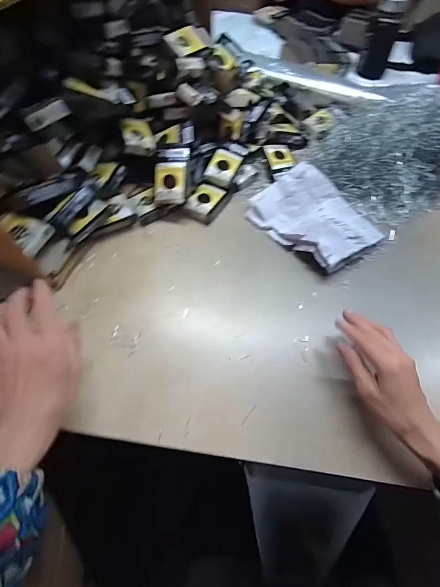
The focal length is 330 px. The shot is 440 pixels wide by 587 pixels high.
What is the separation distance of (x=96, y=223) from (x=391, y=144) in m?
0.50

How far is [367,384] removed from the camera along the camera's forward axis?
0.35m

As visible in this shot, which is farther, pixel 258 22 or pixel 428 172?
pixel 258 22

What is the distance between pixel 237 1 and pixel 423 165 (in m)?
1.90

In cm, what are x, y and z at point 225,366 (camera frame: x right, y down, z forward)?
(1.0, 9.2, 44.0)

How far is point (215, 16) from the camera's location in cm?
93.7

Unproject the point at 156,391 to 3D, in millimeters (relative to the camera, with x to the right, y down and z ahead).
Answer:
(-76, 118, 429)

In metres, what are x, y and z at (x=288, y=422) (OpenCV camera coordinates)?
(0.087, 0.156, 0.417)

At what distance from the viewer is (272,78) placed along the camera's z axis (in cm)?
67.7

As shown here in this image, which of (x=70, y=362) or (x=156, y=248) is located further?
(x=156, y=248)

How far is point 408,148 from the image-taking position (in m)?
0.52

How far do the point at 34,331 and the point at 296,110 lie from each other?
2.088 ft

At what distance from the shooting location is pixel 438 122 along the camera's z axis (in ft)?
1.58

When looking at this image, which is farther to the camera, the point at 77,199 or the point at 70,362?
the point at 77,199

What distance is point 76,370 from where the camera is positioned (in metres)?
0.39

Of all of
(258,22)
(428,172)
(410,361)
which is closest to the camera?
(410,361)

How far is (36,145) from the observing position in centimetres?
43.6

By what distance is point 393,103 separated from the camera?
0.50 metres

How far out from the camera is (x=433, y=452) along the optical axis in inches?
12.52

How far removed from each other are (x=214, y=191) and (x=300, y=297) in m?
0.23

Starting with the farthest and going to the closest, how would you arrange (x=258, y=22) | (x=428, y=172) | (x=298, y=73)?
(x=258, y=22) > (x=298, y=73) > (x=428, y=172)

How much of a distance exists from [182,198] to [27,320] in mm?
278

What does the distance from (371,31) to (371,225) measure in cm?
57.9
